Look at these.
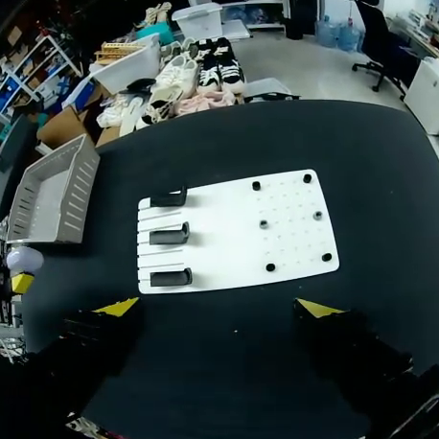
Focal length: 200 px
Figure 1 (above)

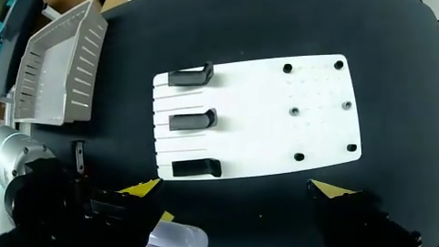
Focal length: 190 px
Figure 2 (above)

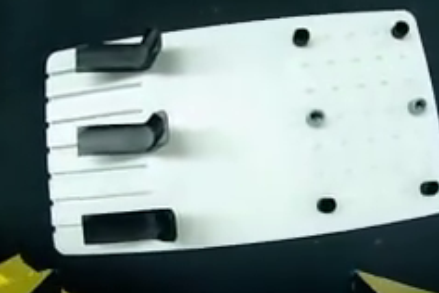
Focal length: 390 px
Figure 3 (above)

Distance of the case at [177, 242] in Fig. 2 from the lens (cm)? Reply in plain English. Roughly 9.6 centimetres.
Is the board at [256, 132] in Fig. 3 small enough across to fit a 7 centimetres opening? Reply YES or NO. NO
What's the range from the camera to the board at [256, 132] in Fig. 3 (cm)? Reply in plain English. Approximately 27.3 centimetres.
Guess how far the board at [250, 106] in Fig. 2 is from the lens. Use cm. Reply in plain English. Roughly 25.9 centimetres from the viewpoint.
